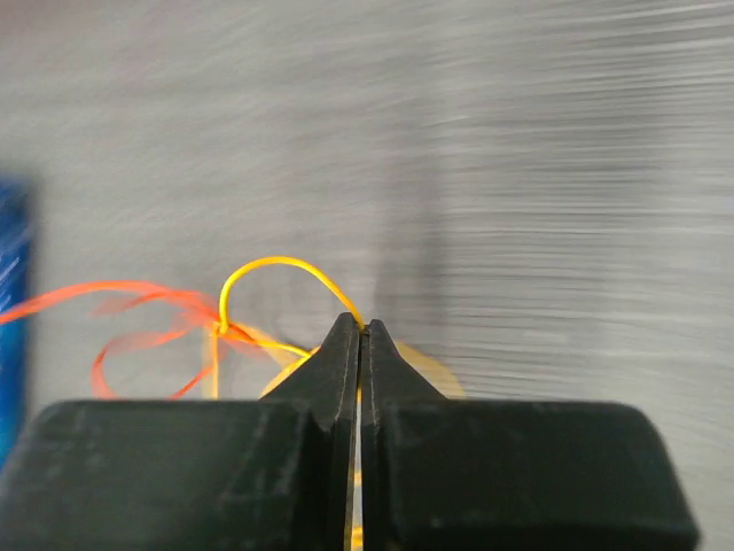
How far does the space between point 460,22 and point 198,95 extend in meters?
0.11

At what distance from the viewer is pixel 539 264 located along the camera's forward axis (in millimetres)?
168

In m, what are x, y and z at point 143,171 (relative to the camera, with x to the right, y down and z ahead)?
(-0.104, -0.048, 0.206)

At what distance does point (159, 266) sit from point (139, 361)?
49 mm

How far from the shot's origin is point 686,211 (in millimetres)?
154

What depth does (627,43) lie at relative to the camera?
0.15 meters

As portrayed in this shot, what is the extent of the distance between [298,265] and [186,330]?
2.57 inches

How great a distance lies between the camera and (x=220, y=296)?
201mm

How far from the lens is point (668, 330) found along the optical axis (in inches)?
6.28

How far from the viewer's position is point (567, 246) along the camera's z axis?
0.17 m

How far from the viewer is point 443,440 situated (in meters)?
0.03

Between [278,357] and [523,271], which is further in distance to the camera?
[278,357]

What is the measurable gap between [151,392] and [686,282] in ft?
0.76

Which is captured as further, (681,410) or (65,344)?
(65,344)

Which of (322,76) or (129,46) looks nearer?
(322,76)

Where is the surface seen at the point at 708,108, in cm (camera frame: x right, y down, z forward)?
(11.4, -5.6, 14.9)

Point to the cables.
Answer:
(280,262)

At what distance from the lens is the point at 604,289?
163 millimetres
